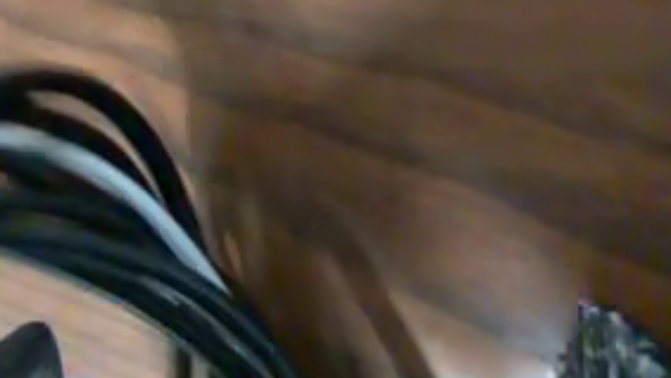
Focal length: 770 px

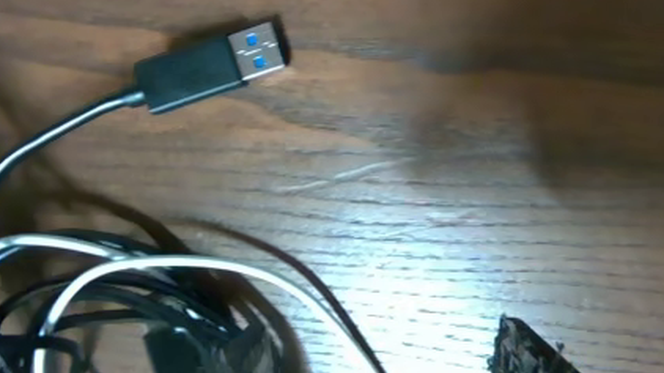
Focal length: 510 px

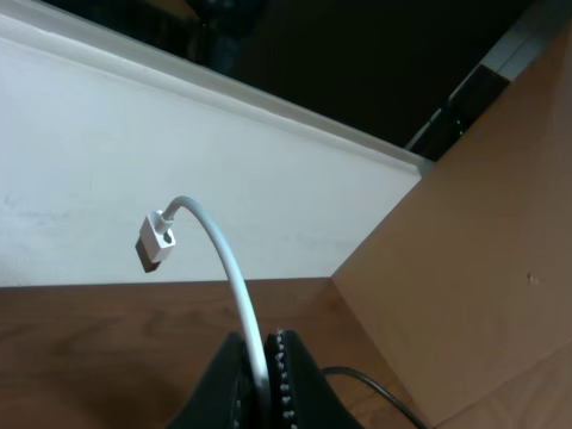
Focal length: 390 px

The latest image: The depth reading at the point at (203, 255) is 70.5 cm.
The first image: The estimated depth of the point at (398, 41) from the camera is 11.0 cm.
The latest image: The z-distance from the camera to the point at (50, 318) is 52.6 cm.
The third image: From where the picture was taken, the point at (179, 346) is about 62.2 cm away.
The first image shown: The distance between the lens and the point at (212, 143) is 13.1 cm.
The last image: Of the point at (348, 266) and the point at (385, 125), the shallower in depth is the point at (385, 125).
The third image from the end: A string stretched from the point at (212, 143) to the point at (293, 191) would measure 1.8 cm.
